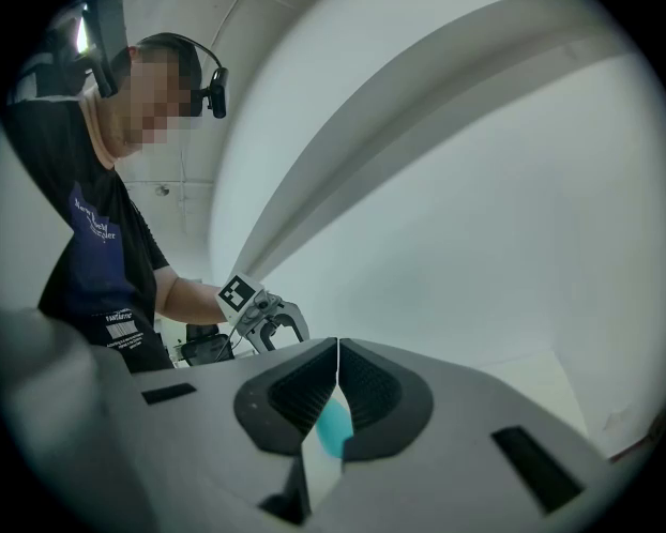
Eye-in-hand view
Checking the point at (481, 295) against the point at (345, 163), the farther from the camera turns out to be the point at (345, 163).
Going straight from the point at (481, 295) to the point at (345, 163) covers 0.5m.
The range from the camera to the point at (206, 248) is 3.0m.
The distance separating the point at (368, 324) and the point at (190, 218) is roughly 3.5m.
